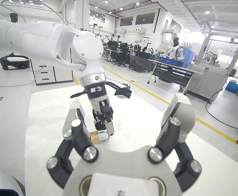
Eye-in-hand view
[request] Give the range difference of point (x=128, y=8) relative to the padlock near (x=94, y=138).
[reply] By about 17.7 feet.
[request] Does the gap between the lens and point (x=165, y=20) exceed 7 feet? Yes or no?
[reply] yes
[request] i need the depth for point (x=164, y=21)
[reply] Around 15.9 feet.
